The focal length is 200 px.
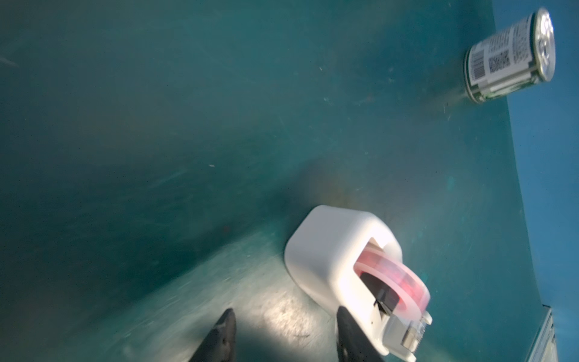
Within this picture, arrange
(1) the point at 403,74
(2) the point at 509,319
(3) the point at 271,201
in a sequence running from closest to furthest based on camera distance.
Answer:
(3) the point at 271,201 < (1) the point at 403,74 < (2) the point at 509,319

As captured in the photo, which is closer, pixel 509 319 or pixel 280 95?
pixel 280 95

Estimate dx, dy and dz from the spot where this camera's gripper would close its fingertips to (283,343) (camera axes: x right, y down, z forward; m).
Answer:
(-0.003, 0.051, 0.043)

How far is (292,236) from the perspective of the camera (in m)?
0.139

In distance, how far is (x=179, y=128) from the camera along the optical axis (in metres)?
0.110

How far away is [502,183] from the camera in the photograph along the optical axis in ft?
1.015

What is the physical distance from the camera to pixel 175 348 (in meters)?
0.109

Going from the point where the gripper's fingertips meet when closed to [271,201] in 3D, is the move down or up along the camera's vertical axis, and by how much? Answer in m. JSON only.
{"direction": "up", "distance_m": 0.041}

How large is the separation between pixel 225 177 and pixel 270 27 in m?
0.099

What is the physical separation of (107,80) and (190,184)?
0.059m

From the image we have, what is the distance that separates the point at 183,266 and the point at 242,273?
34mm

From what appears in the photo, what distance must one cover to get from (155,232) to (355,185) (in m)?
0.143

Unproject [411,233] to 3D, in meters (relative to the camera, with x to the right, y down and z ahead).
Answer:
(0.125, 0.045, 0.204)

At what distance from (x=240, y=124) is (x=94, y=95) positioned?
6.9 centimetres

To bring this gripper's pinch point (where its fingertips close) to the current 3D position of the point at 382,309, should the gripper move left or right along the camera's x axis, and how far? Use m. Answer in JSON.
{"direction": "right", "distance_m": 0.056}

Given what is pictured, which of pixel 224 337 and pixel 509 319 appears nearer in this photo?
pixel 224 337

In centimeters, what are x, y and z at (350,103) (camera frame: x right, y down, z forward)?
(5.2, -6.3, 16.7)

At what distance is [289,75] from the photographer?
141 mm

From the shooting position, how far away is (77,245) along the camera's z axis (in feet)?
0.300

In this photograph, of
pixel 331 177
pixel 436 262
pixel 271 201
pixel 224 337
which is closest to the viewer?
pixel 224 337

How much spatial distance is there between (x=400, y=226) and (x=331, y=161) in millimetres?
101

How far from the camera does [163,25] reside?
0.107 metres

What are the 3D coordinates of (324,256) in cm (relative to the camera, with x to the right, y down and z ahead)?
(2.0, 3.6, 10.9)

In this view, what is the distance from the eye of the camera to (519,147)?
13.12 inches

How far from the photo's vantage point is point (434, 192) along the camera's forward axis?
22.4 centimetres

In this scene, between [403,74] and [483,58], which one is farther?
[483,58]

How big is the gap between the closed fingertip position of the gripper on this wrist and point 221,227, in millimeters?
54
